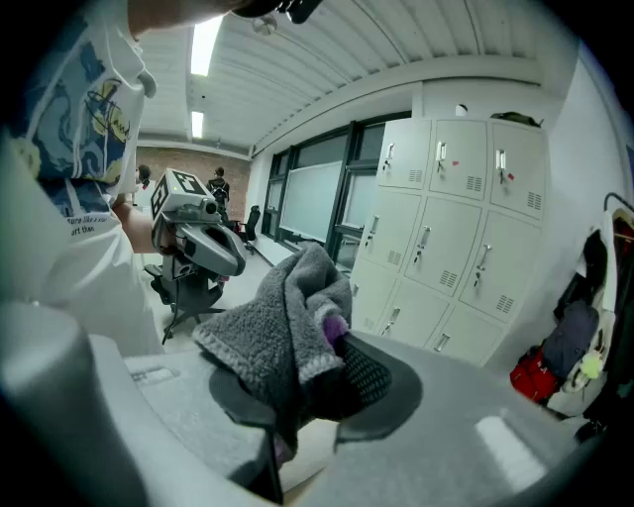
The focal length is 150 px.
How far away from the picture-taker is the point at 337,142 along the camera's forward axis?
7.033 feet

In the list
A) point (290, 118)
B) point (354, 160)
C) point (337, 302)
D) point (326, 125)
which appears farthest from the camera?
point (290, 118)

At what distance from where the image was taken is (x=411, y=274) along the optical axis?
688mm

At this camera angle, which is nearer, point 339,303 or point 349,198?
point 339,303

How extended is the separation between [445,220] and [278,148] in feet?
13.004

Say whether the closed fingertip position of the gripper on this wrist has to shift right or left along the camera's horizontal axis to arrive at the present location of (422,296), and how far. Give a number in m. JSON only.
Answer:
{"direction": "right", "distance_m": 0.528}

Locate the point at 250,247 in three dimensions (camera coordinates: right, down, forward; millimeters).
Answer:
(-1753, -146, 3656)

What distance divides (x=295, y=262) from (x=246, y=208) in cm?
492.0

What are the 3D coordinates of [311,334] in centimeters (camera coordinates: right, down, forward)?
(-0.4, 4.6, 7.9)

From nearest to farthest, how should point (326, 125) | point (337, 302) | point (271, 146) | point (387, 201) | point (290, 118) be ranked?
point (337, 302), point (387, 201), point (326, 125), point (290, 118), point (271, 146)

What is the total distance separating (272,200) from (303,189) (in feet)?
4.138

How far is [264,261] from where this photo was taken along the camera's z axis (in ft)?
10.266

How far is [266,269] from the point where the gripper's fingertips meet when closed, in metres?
2.870

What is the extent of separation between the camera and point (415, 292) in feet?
2.194

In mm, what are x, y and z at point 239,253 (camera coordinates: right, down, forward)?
(-98, 0, 172)

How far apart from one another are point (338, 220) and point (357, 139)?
1252mm

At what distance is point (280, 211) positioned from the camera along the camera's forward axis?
3277 millimetres

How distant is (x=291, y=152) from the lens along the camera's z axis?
2993mm

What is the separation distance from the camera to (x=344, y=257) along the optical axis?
210.4 centimetres

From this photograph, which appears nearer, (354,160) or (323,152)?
(354,160)

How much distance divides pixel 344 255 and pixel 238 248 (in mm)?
1982

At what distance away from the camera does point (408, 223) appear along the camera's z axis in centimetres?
69.6

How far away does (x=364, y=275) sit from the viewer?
0.907 metres

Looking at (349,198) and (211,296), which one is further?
(349,198)

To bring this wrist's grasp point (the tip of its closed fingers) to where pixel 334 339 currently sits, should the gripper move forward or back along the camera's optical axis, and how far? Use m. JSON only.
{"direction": "back", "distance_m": 0.020}

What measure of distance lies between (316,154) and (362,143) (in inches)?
40.96

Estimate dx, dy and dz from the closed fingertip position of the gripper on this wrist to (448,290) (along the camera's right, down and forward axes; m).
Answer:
(0.606, 0.122, 0.440)
